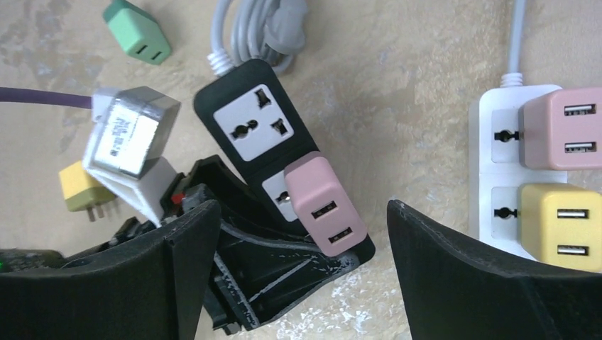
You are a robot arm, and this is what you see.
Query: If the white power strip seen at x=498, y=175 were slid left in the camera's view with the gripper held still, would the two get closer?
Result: Yes.
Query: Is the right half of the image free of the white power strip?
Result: No.
